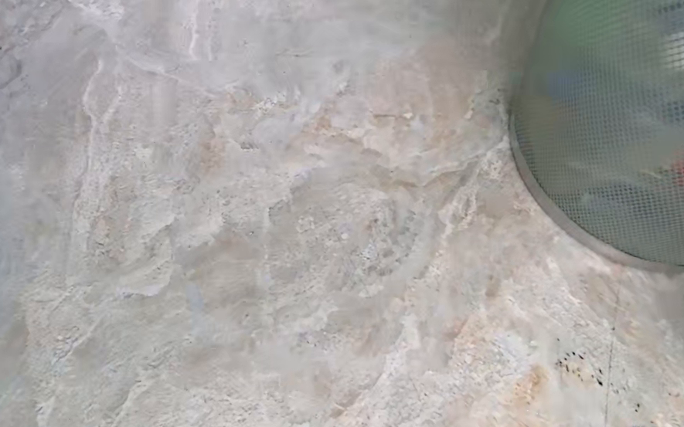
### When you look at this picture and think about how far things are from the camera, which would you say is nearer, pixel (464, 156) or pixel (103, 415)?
pixel (103, 415)

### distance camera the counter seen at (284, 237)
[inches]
15.3

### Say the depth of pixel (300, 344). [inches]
14.0

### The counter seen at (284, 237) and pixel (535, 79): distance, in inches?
8.3

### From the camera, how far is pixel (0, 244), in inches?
15.1

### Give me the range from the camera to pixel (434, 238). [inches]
15.3

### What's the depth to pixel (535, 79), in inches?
14.2

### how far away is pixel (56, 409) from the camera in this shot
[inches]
13.4

